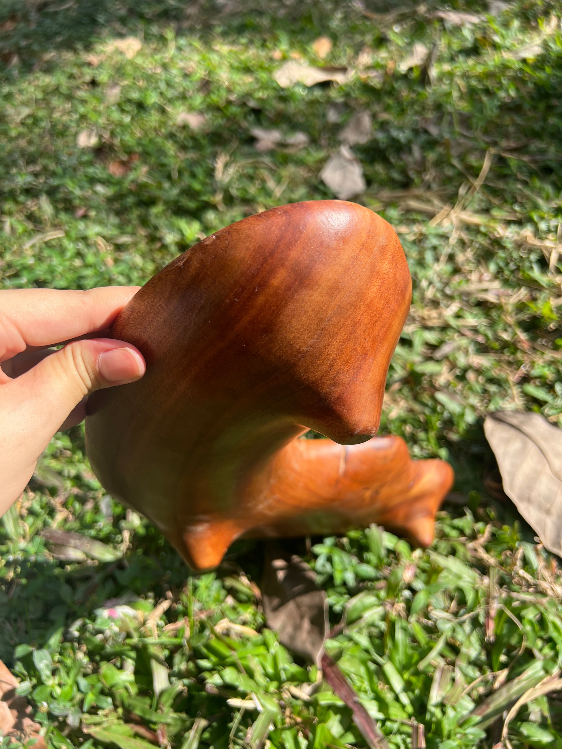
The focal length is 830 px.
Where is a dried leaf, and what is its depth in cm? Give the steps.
Pixel: (295, 606)
Edge pixels: (276, 554), (315, 663)
Size in pixels = √((315 - 276)² + (663 - 554)²) = 116 px
Actual size ≈ 6.1 cm
Depth = focal length × actual size / size in pixels = 830 × 6.1 / 116 = 43.6 cm
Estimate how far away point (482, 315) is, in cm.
58.3
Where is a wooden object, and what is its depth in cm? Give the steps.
Pixel: (266, 386)
Edge pixels: (191, 563), (347, 204)
Size in pixels = √((347 - 191)² + (563 - 204)²) = 391 px
Actual size ≈ 14.4 cm
Depth = focal length × actual size / size in pixels = 830 × 14.4 / 391 = 30.6 cm
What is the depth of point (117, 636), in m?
0.436
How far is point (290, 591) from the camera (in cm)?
44.4
